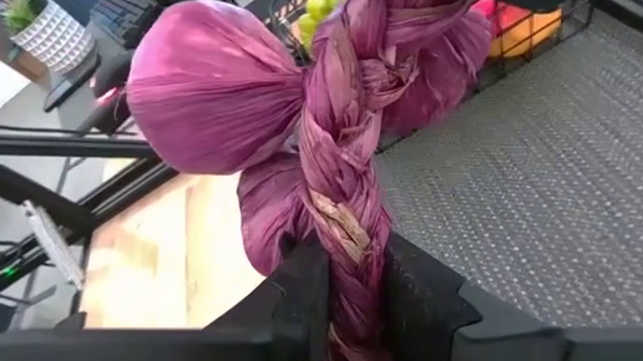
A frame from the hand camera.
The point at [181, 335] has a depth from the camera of 3.5 centimeters.
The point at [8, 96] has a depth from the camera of 468.0 centimeters.
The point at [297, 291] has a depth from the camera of 6.9 centimeters.
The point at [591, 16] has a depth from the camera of 38.1 centimeters.
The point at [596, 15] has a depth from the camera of 38.2 centimeters.
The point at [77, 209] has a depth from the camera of 62.8 centimeters.
